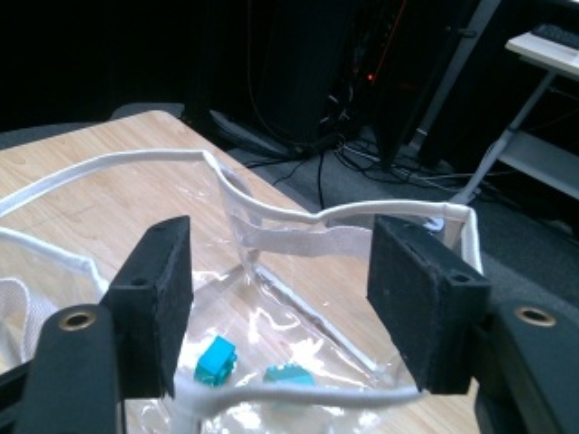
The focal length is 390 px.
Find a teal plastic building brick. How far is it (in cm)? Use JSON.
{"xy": [216, 364], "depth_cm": 31.1}
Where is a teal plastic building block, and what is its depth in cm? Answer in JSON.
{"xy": [288, 373], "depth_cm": 32.4}
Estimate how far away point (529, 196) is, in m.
1.916
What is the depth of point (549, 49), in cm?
123.5
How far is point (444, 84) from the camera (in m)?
1.944
